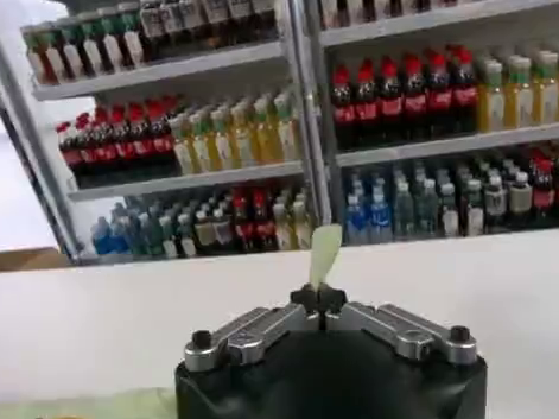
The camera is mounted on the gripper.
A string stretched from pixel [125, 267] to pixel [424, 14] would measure 97.8 cm.
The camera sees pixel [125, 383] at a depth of 39.7 cm.
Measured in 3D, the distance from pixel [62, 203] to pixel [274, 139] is 156.8 cm.
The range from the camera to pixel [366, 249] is 53.9 cm.
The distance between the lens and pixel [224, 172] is 131.5 cm.
